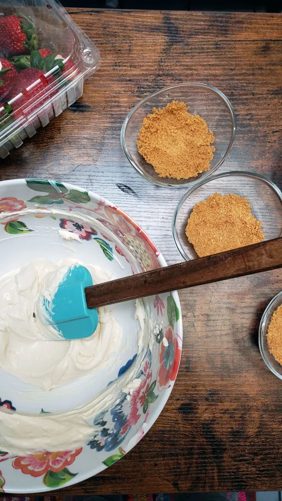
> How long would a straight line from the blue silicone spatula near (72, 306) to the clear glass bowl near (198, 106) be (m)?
Roughly 0.205 meters
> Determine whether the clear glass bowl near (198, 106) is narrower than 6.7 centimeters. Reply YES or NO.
NO
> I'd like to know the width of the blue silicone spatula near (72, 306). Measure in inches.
Roughly 2.3 inches
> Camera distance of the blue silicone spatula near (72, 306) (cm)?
Roughly 41.1 centimeters
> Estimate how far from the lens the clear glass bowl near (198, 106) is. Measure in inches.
Roughly 18.5 inches
